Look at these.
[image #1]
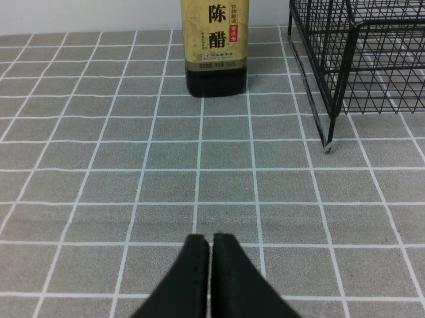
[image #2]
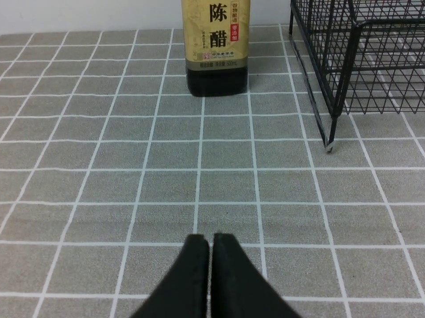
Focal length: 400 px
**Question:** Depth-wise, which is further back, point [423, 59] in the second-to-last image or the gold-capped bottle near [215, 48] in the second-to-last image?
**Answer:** point [423, 59] in the second-to-last image

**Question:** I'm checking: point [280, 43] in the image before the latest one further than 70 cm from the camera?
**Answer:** Nope

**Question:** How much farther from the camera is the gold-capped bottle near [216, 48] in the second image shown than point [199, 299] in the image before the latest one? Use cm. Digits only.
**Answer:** 30.2

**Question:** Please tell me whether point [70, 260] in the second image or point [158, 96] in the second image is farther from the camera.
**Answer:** point [158, 96] in the second image

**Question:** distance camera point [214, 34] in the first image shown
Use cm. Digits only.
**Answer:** 37.3

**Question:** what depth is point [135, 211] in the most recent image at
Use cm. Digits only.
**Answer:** 30.6

